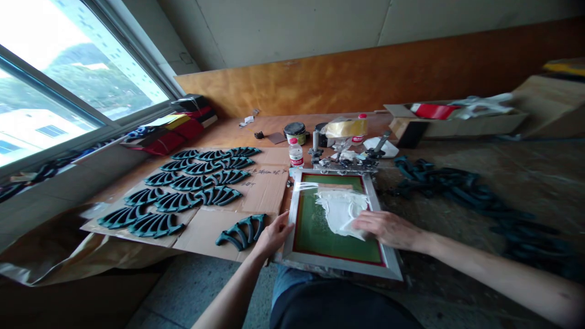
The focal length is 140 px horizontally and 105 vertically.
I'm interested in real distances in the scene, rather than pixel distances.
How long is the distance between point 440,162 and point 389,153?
0.793 feet

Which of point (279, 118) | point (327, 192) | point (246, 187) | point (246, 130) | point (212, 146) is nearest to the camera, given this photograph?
point (327, 192)

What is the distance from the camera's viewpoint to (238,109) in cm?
128.5

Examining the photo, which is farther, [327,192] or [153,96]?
[153,96]

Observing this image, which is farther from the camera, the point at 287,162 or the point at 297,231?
the point at 287,162

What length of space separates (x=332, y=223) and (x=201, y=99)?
1553mm

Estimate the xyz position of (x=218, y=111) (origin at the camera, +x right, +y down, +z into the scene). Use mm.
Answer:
(-738, -709, 1327)

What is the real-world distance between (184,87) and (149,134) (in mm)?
703

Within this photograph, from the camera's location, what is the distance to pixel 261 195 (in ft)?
2.020

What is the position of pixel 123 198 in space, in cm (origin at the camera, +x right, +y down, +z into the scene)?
(-88.0, 23.5, 67.4)

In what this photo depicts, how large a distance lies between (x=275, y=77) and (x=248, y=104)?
384mm

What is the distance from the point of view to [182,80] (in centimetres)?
108.5

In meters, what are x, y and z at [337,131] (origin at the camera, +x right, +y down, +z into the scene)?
(0.122, -0.119, 0.389)

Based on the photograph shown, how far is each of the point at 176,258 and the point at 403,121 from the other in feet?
6.811

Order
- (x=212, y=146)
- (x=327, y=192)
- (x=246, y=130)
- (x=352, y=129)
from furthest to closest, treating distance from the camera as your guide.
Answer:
(x=246, y=130) > (x=212, y=146) > (x=327, y=192) > (x=352, y=129)

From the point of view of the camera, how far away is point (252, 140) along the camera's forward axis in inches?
39.34

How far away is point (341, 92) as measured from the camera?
3.427 ft

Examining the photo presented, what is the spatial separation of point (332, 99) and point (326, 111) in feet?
0.439

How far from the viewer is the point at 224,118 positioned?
1.396 metres

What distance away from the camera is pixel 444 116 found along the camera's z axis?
0.677 metres

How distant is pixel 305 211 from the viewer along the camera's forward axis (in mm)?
456

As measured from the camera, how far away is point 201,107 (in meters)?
1.198

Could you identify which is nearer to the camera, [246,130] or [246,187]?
[246,187]
